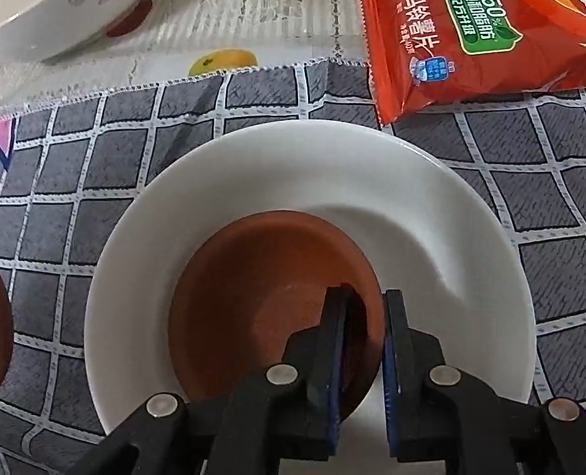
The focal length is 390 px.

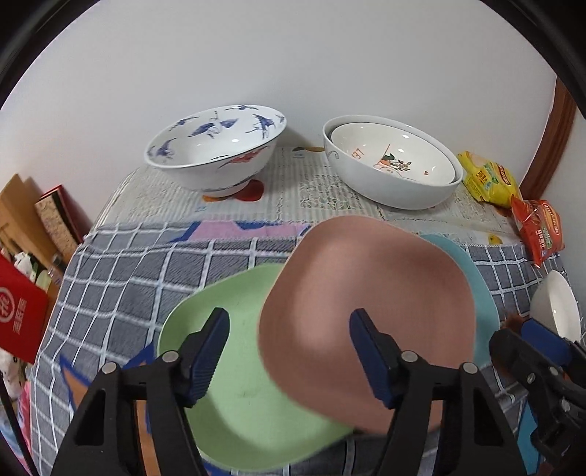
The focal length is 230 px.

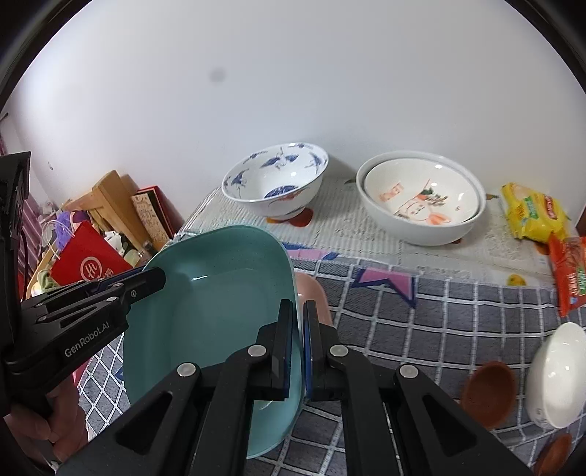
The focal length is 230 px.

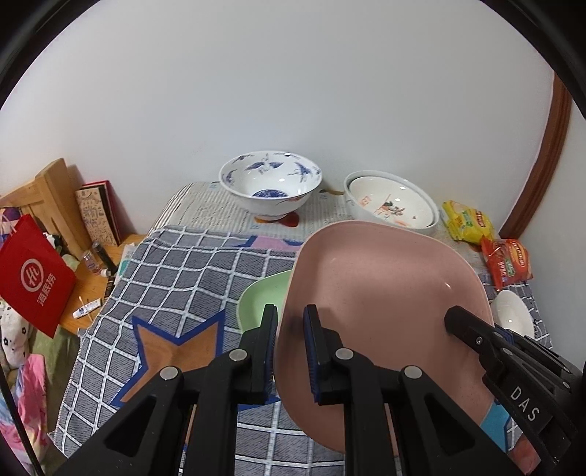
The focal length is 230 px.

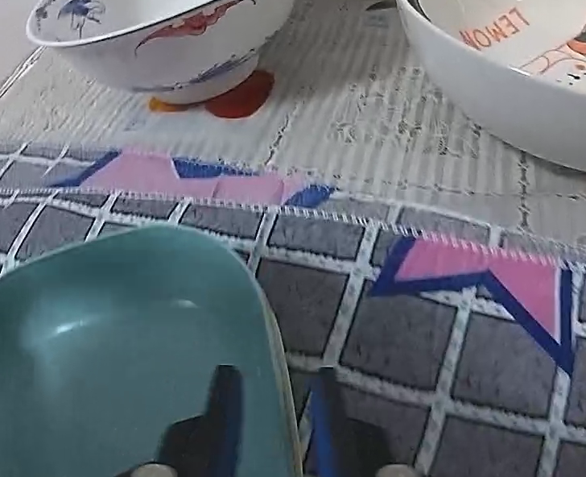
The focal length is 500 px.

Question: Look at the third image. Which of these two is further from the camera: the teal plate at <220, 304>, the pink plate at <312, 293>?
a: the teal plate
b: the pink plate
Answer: b: the pink plate

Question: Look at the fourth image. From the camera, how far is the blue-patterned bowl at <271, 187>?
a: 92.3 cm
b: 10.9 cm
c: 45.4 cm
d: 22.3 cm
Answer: c: 45.4 cm

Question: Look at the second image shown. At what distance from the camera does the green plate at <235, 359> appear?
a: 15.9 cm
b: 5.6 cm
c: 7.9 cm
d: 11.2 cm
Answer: a: 15.9 cm

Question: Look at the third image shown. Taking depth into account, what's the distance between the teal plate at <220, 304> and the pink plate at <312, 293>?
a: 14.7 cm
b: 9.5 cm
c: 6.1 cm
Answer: b: 9.5 cm

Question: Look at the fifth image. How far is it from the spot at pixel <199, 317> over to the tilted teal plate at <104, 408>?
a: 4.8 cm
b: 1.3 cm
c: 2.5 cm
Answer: a: 4.8 cm

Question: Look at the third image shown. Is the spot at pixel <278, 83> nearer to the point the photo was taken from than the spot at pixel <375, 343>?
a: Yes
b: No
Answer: b: No

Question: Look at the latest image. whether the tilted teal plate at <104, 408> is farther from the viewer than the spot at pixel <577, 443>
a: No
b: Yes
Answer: b: Yes

